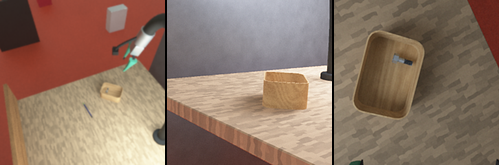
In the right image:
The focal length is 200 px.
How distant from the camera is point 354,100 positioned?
32.6 centimetres

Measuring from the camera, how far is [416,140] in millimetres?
394

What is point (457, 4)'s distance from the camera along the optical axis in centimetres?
38.7

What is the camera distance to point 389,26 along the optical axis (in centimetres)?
36.9

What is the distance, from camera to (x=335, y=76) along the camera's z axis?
14.16 inches

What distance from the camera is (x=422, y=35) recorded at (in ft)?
1.248
